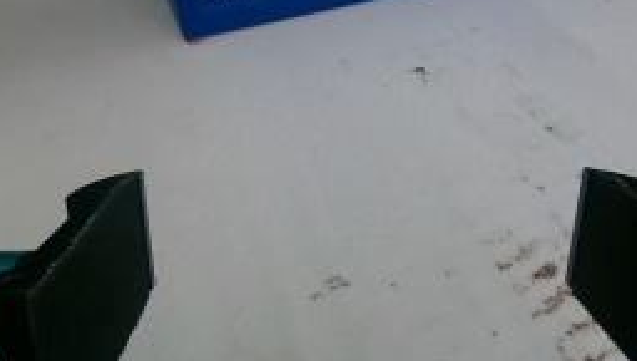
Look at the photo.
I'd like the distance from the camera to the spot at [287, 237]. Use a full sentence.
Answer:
The spot at [287, 237] has a depth from the camera of 22.5 centimeters.
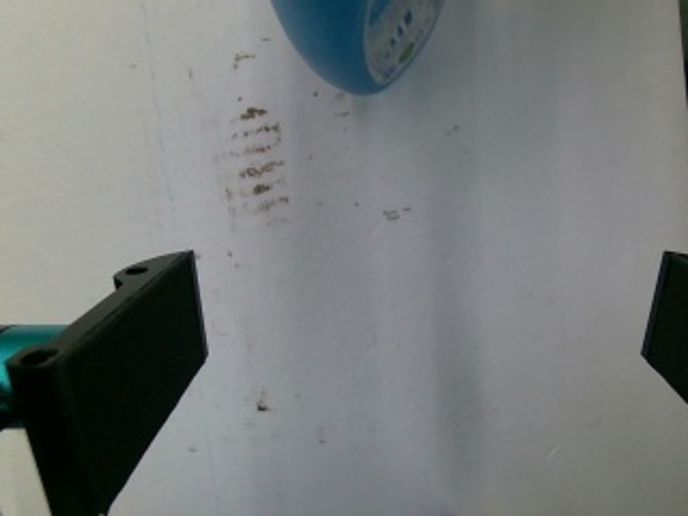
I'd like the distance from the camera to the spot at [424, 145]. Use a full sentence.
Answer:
The spot at [424, 145] has a depth from the camera of 26.4 centimeters.
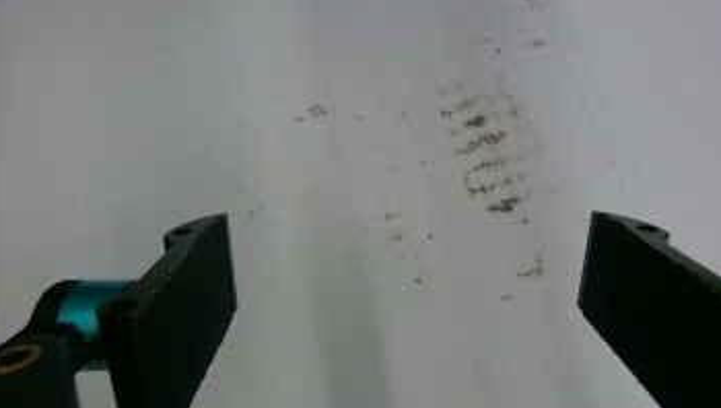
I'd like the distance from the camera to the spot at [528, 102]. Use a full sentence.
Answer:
The spot at [528, 102] has a depth from the camera of 23.3 centimeters.
